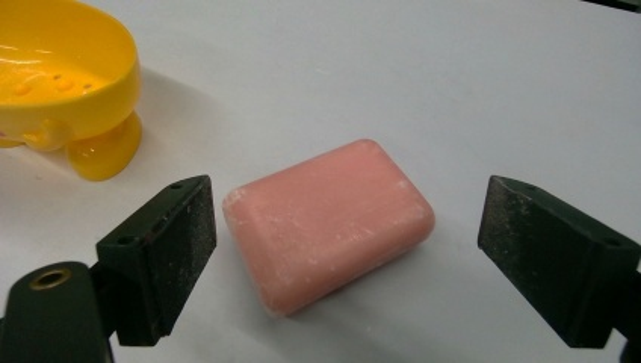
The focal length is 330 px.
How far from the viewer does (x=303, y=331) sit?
132 millimetres

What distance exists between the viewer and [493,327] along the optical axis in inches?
5.33

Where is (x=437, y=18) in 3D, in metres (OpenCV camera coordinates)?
(0.095, -0.131, 0.264)

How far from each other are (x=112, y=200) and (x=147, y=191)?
0.02 metres

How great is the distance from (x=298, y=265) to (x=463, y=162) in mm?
116

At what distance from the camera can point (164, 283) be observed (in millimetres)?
68

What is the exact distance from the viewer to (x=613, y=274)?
2.47 inches

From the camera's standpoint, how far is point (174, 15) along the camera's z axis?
0.26 metres

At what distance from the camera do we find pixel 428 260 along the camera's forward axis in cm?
15.0

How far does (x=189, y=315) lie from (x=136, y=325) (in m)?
0.07

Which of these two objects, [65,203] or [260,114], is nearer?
[65,203]

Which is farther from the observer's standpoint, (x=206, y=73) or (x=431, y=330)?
(x=206, y=73)

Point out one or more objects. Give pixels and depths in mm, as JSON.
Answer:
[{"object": "soap dish", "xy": [61, 74], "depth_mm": 177}, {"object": "soap bar", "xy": [328, 220], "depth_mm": 127}]

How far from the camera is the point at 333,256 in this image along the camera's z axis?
4.74 inches

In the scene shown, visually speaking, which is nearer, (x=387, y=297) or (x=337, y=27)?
(x=387, y=297)

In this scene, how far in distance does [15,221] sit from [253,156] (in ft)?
0.38

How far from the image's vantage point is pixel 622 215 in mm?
167

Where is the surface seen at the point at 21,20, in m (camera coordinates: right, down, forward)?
(-0.154, -0.083, 0.170)
